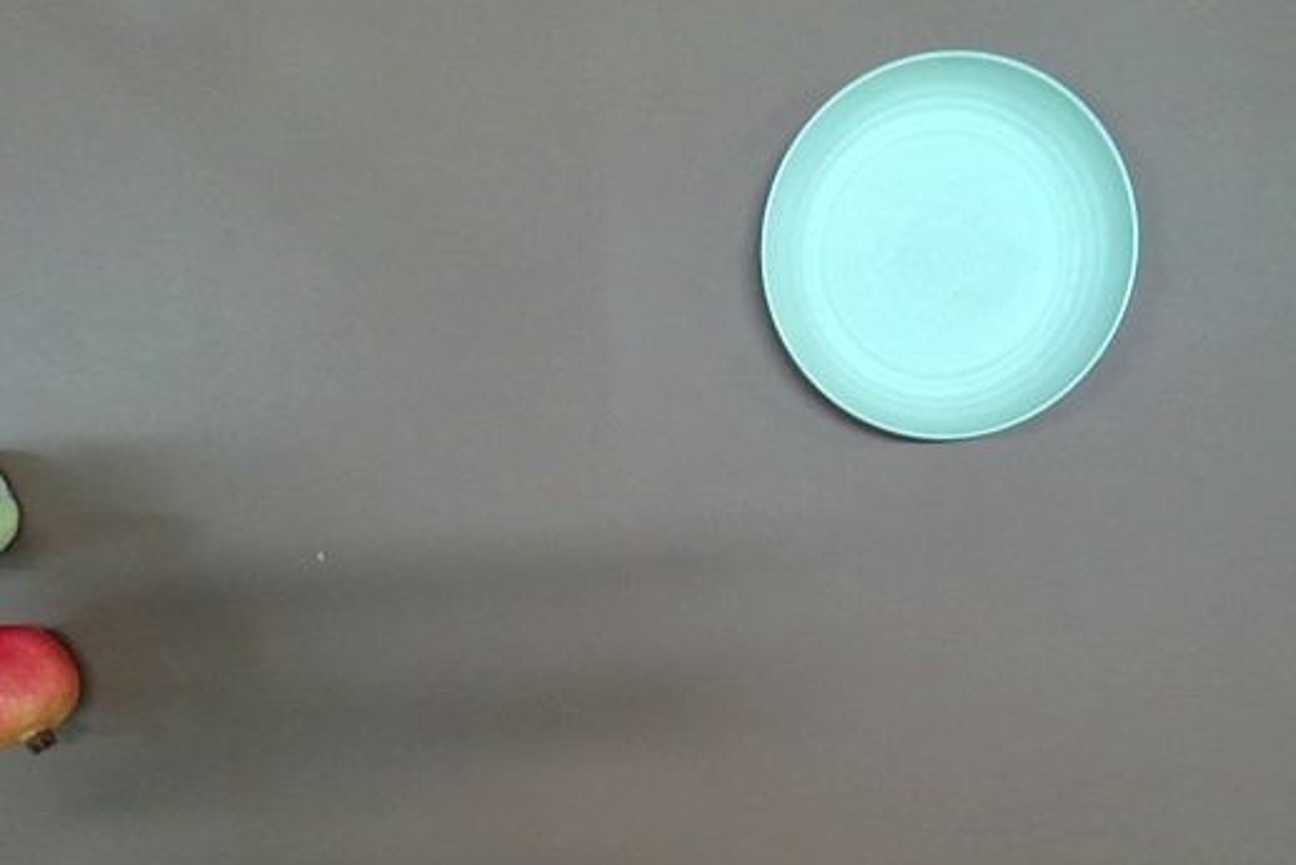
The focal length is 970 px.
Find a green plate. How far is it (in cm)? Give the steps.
Location: (951, 214)
Edge pixels: (950, 53), (950, 437)
Span in the image = 437 - 53 = 384 px
True span ≈ 22.6 cm
Distance = focal length * true span / span in the image = 970 * 22.6 / 384 = 57.1 cm
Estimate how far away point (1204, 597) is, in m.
0.626
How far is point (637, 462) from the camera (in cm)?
62.8
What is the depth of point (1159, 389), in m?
0.606
